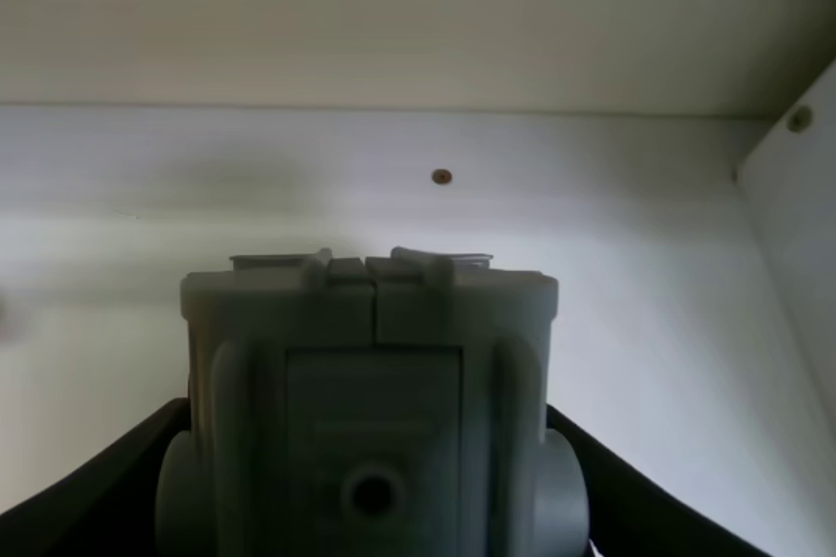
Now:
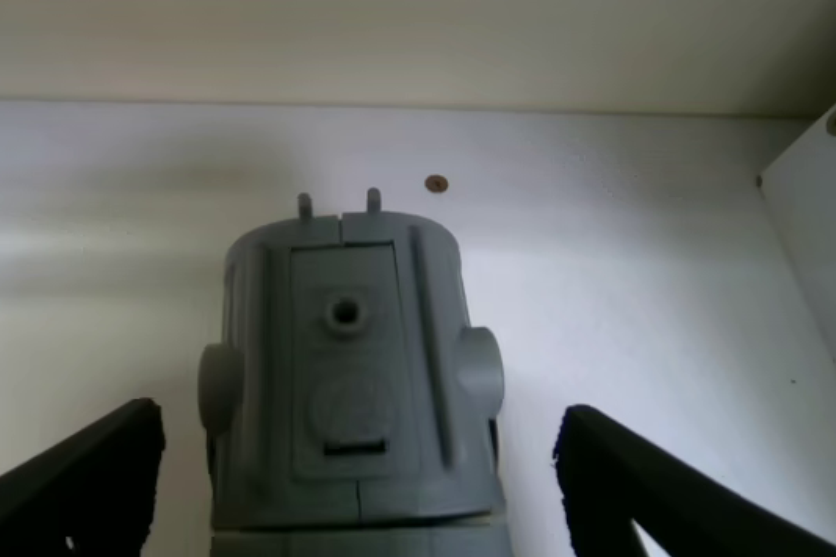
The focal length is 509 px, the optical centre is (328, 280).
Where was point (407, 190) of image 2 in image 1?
[414, 183]
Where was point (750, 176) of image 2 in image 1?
[727, 170]
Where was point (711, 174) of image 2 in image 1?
[693, 168]
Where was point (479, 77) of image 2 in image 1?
[482, 84]
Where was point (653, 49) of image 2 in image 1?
[637, 57]
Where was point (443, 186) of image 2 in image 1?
[448, 179]
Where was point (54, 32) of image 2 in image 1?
[107, 49]
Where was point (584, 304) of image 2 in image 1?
[574, 283]
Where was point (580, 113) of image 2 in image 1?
[574, 115]
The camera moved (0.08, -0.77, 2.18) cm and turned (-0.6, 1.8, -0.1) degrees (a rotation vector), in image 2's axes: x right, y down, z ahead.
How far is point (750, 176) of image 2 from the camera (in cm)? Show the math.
Match in image 1: (727, 170)
Lens distortion: small
Without the rotation = (727, 170) rotated by (0.6, -1.8, 0.1) degrees = (703, 168)
Disparity in x = 703 - 750 = -47 px
Pixels from centre = 703 - 328 = 375 px
Depth = (focal length * move right - pixels from centre * move ahead) / disparity = (509 * 0.08 - 375 * 2.18) / (-47) = (40.72 - 817.5) / (-47) = -776.78 / (-47) = 16.5 cm
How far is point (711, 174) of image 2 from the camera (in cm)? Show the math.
Match in image 1: (693, 168)
Lens distortion: small
Without the rotation = (693, 168) rotated by (0.6, -1.8, 0.1) degrees = (670, 165)
Disparity in x = 670 - 711 = -41 px
Pixels from centre = 670 - 328 = 342 px
Depth = (focal length * move right - pixels from centre * move ahead) / disparity = (509 * 0.08 - 342 * 2.18) / (-41) = (40.72 - 745.56) / (-41) = -704.84 / (-41) = 17.2 cm
